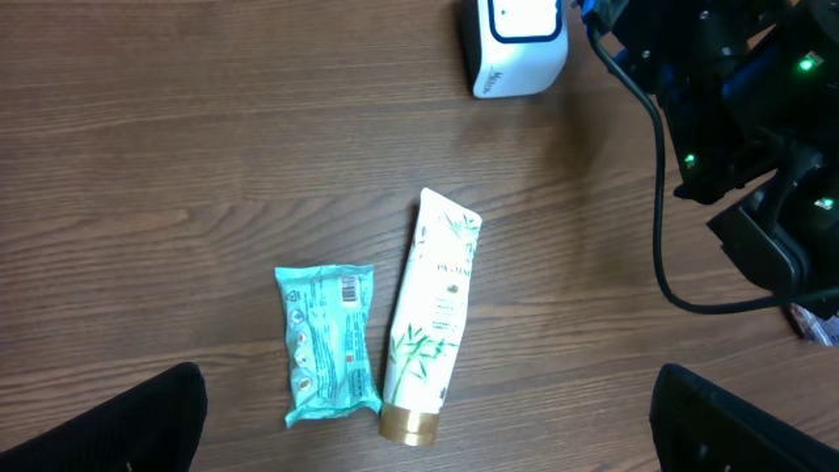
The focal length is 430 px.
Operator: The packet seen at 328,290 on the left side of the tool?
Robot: yes
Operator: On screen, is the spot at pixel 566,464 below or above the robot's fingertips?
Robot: below
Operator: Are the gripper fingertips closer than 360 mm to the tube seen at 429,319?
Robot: yes
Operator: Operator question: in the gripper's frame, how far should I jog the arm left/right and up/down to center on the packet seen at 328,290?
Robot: 81 mm left, 131 mm down
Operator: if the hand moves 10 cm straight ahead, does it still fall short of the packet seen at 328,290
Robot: yes
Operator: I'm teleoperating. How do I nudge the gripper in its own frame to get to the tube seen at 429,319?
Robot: 6 mm right, 149 mm down, 223 mm forward
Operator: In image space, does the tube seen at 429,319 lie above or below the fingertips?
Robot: above
